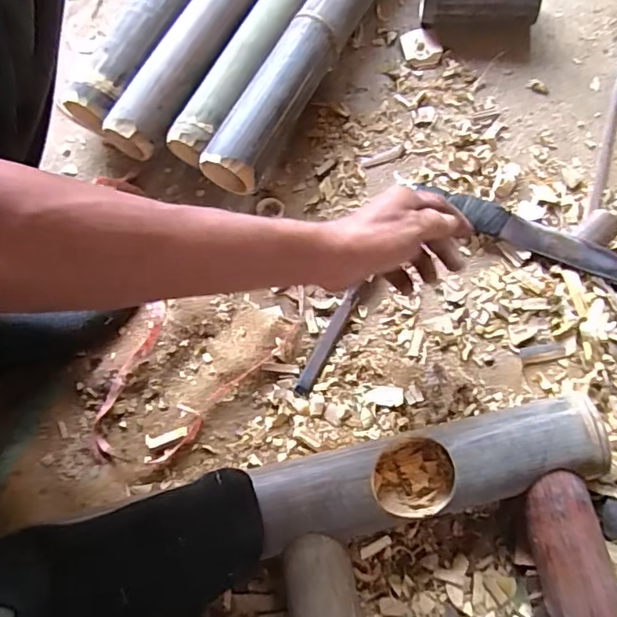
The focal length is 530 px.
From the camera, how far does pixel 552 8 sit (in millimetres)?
625

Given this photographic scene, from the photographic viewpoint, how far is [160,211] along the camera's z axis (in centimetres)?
34.2

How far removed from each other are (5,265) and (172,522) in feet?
0.77

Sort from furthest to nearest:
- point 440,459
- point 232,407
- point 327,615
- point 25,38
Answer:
point 232,407 → point 440,459 → point 327,615 → point 25,38

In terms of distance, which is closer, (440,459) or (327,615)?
(327,615)

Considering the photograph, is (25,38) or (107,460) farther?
(107,460)

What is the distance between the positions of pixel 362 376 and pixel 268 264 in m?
0.21

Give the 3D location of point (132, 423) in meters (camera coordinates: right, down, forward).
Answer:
(-0.172, 0.112, 0.559)

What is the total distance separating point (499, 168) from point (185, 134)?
34.8 centimetres

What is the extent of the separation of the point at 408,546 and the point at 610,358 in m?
0.27

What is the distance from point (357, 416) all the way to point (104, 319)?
0.27 m

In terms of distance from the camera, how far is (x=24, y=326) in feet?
1.74

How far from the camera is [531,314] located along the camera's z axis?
0.54 m

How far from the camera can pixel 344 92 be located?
63.5cm

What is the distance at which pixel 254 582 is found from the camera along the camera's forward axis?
51.0 centimetres

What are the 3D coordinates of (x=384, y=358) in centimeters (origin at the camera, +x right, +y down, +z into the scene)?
(8.0, 5.1, 54.9)

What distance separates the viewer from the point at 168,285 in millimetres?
367

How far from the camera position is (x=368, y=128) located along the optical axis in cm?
61.5

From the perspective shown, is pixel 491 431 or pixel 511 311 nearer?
pixel 491 431

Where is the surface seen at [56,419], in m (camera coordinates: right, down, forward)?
(-0.246, 0.108, 0.564)

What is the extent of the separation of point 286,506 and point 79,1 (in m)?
0.68

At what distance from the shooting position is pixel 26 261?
0.32 metres

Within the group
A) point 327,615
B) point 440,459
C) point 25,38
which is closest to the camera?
point 25,38
